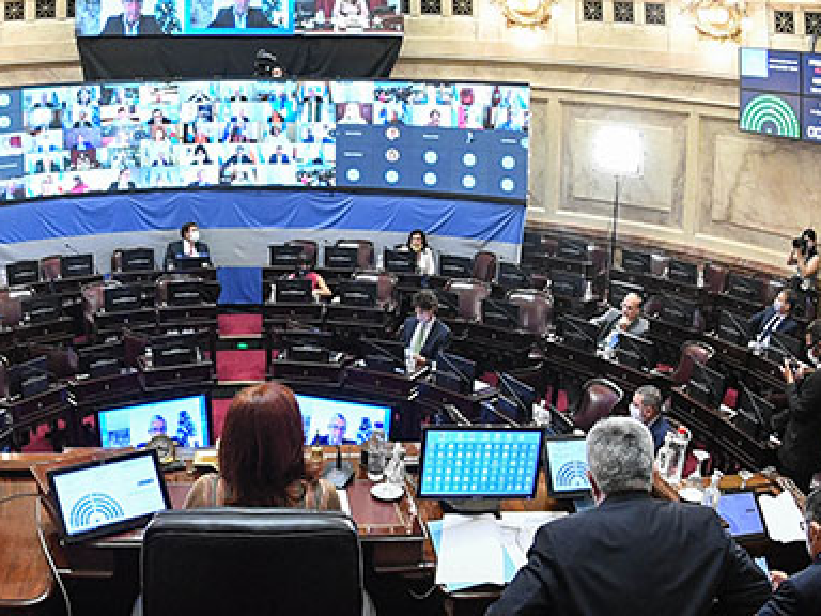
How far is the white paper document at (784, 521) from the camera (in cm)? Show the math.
Opposite edges: (783, 491), (783, 544)
Actual size ~ 23.0 cm
Size in pixels = 544 - 491 = 53 px
Focal length ~ 1100 px
Depth = focal length * actual size / size in pixels = 1100 * 23.0 / 53 = 477.4 cm
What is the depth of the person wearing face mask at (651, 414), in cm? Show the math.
Opposite edges: (635, 390), (667, 434)
Actual size ~ 29.7 cm
Size in pixels = sqrt((667 - 635)**2 + (434 - 390)**2) = 54 px
Depth = focal length * actual size / size in pixels = 1100 * 29.7 / 54 = 605.0 cm
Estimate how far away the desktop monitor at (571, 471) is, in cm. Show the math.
Opposite edges: (568, 436), (568, 496)
Actual size ~ 25.1 cm
Size in pixels = 496 - 436 = 60 px
Depth = focal length * actual size / size in pixels = 1100 * 25.1 / 60 = 460.2 cm
